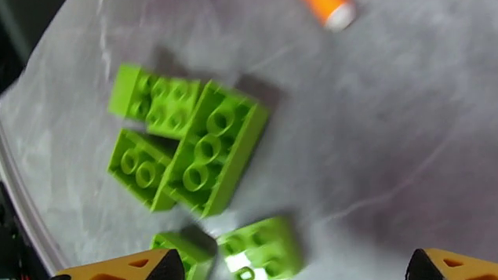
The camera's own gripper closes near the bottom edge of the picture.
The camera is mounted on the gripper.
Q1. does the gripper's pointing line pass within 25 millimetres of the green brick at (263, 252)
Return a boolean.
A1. False

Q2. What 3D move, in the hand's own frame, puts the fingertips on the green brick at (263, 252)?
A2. Left 16 millimetres, down 45 millimetres, forward 40 millimetres

